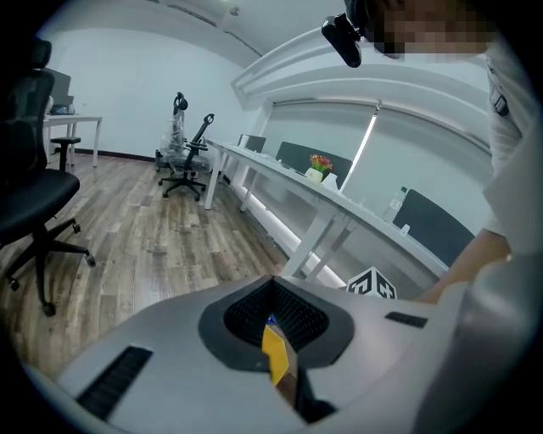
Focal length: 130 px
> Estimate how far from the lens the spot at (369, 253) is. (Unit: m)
0.908
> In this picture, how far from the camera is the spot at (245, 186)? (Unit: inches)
95.0
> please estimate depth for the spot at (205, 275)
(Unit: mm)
721
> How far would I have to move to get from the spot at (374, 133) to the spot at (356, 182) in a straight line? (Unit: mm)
507
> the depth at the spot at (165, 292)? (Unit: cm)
50.2
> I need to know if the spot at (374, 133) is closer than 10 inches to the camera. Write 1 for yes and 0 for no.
0
